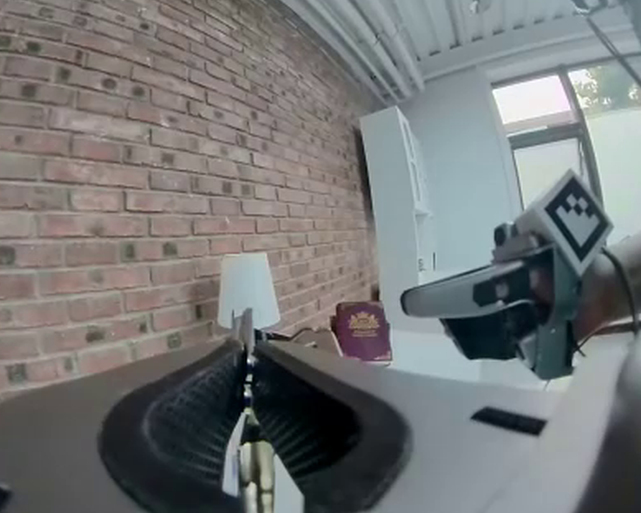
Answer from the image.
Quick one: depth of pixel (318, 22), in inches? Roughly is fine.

50 in

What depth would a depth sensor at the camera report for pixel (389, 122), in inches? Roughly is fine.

58 in

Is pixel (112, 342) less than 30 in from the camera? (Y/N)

Y

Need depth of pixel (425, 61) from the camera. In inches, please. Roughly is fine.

89 in

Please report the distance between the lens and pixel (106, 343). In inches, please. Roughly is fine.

16 in

